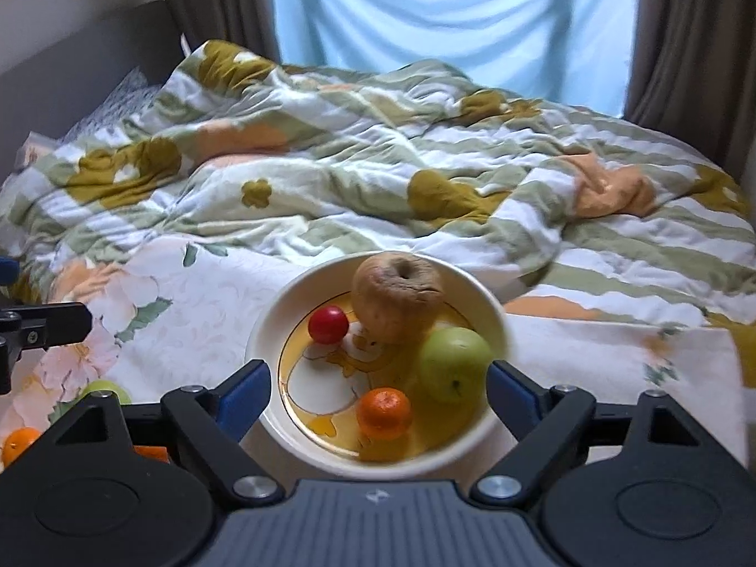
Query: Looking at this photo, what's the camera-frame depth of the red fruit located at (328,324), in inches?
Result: Approx. 12.4 in.
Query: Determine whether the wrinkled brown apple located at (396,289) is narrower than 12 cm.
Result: Yep.
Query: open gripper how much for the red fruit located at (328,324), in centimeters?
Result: Approx. 3.2 cm.
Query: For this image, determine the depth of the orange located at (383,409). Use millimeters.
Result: Approx. 253 mm.
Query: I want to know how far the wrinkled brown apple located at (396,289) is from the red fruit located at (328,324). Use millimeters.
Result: Approx. 66 mm.
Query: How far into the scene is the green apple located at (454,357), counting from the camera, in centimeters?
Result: Approx. 25.9 cm.
